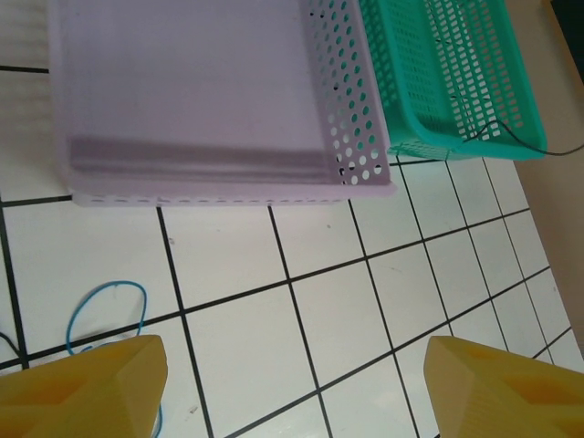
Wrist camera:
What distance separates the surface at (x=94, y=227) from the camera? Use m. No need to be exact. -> 0.26 m
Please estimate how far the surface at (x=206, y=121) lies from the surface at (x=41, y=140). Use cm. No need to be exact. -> 13 cm
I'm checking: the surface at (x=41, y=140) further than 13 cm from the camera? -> yes
